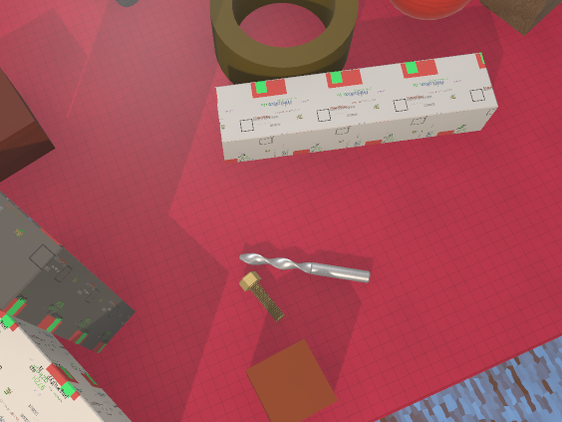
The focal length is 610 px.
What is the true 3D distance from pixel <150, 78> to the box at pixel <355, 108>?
166 millimetres.
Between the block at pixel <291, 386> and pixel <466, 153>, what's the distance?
222 millimetres.
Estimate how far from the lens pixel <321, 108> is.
432 millimetres.
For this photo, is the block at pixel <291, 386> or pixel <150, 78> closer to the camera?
The block at pixel <291, 386>.
